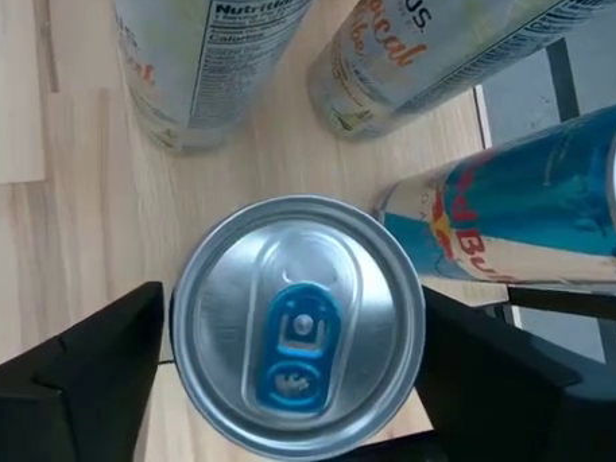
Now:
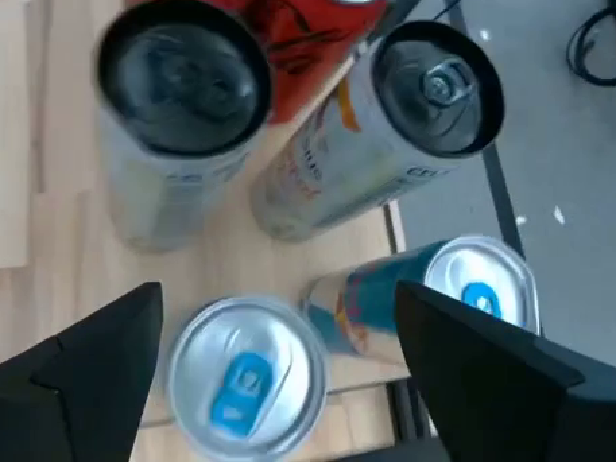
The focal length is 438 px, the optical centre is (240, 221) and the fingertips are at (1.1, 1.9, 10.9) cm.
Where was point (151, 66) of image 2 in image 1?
out of view
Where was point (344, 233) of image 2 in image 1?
[426, 126]
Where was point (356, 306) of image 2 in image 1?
[467, 208]
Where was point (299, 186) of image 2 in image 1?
[389, 46]
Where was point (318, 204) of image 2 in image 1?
[417, 68]
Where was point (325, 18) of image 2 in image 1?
out of view
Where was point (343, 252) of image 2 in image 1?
[424, 151]
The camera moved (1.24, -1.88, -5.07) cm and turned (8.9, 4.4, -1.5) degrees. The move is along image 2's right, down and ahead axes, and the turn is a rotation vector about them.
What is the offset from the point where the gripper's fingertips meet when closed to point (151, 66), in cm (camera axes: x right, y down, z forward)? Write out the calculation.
In image 1: out of view, so can't triangulate
Depth ≈ 12.9 cm
Right of the camera = (x − centre x) × depth ÷ focal length = (151 − 240) × 12.9 ÷ 438 = -2.6 cm
Down from the camera = (y − centre y) × depth ÷ focal length = (66 − 221) × 12.9 ÷ 438 = -4.6 cm
From the fingertips = (right, down, depth) − fingertips = (-2.6, -4.6, 12.9) − (1.1, 1.9, 10.9) = (-3.7, -6.5, 2.0) cm
Is that point where the fingertips would close? no
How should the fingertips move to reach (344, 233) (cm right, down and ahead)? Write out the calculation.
In image 1: (426, 126)
Lens distortion: small
With the camera's turn undone = (426, 126) rotated by (-8.9, -4.4, 1.5) degrees = (386, 201)
Disparity in x = 386 − 344 = 42 px
Pixels from centre = 386 − 240 = 146 px
Depth = (focal length × move right − pixels from centre × move ahead) ÷ disparity = (438 × 1.24 − 146 × (-5.07)) ÷ 42 = (543.12 − (-740.22)) ÷ 42 = 1283.34 ÷ 42 = 30.6 cm
Right of the camera = (x − centre x) × depth ÷ focal length = (344 − 240) × 30.6 ÷ 438 = 7.3 cm
Down from the camera = (y − centre y) × depth ÷ focal length = (233 − 221) × 30.6 ÷ 438 = 0.8 cm
From the fingertips = (right, down, depth) − fingertips = (7.3, 0.8, 30.6) − (1.1, 1.9, 10.9) = (6.2, -1.1, 19.7) cm
Is that point where the fingertips would close? no
